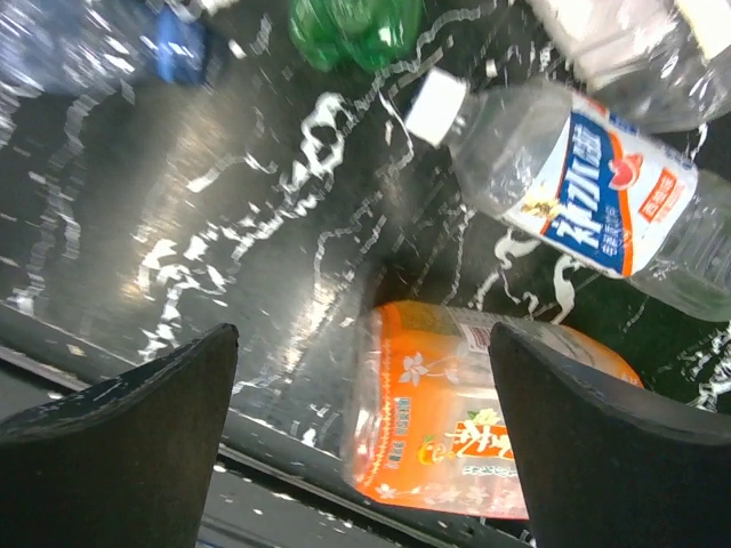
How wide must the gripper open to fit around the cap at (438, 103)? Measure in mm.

Looks like 20 mm.

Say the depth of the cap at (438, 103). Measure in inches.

Looks like 7.9 in.

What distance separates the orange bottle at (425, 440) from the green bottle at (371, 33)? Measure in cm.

That's roughly 18.0 cm.

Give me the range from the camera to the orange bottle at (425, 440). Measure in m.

That's 0.209 m.

